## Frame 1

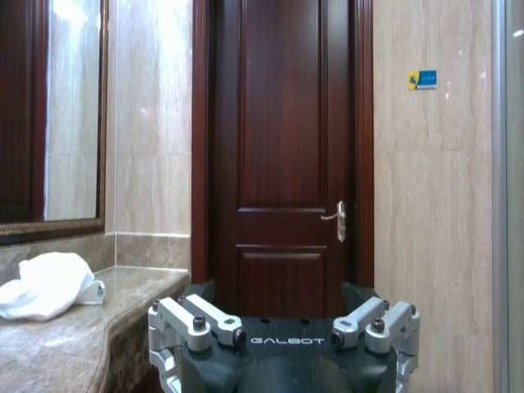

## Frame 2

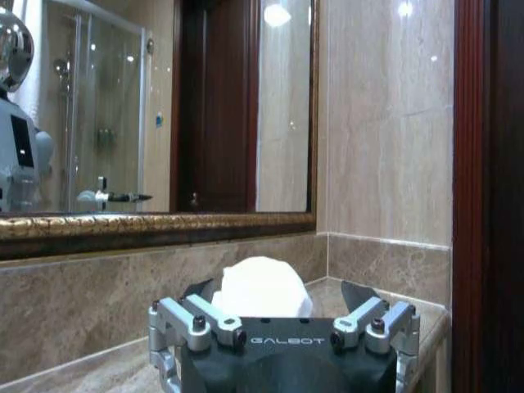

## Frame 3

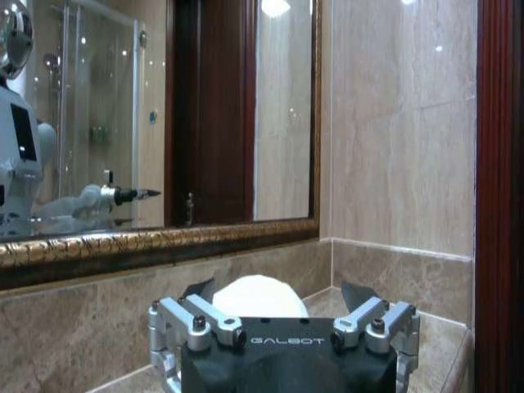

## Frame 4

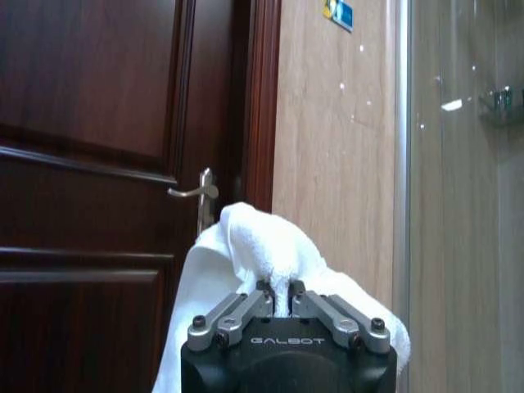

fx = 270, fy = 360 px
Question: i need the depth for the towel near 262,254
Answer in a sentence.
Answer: From where the picture was taken, the towel near 262,254 is about 0.7 feet away.

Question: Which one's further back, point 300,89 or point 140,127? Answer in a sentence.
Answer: Of point 300,89 and point 140,127, the more distant from the viewpoint is point 300,89.

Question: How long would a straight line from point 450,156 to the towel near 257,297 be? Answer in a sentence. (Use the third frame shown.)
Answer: The distance of point 450,156 from the towel near 257,297 is about 1.9 feet.

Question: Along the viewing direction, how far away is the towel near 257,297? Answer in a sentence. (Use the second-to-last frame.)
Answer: Relative to the camera, the towel near 257,297 sits at a depth of 1.5 feet.

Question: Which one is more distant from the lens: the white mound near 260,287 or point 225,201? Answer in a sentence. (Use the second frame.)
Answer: Of the white mound near 260,287 and point 225,201, the one sitting further away is point 225,201.

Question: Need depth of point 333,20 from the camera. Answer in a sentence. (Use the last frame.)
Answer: The distance between the lens and point 333,20 is 2.7 feet.

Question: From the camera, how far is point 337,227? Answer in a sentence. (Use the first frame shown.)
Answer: The camera depth at point 337,227 is 4.2 feet.

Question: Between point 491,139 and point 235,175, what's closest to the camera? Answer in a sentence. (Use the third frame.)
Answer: Comparing how far point 491,139 and point 235,175 are from the camera, the nearer is point 491,139.

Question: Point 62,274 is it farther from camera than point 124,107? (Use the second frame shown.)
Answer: no

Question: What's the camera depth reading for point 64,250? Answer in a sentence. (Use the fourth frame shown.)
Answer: The camera sees point 64,250 at a depth of 1.8 feet.

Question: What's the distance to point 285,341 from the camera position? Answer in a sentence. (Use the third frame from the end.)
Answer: From where the picture was taken, point 285,341 is about 0.4 feet away.

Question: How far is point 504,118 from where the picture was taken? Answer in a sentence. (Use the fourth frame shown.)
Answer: The camera sees point 504,118 at a depth of 4.3 feet.

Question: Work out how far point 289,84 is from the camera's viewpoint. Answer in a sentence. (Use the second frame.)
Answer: Measured from the camera, point 289,84 is 3.7 feet away.

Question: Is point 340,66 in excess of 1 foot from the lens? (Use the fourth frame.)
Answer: yes

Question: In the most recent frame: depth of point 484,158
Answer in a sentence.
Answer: Point 484,158 sits 4.3 feet from the camera.

